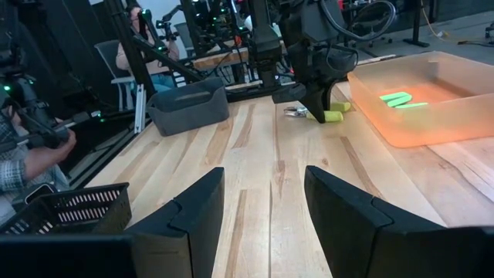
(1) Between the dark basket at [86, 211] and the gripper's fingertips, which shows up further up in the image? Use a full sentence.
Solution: In the image, the gripper's fingertips appear further up.
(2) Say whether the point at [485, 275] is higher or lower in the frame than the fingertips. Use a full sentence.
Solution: The point at [485, 275] is lower in the frame.
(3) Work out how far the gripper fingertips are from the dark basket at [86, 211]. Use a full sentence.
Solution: The straight-line distance between the gripper tips and the dark basket at [86, 211] is 14.5in.
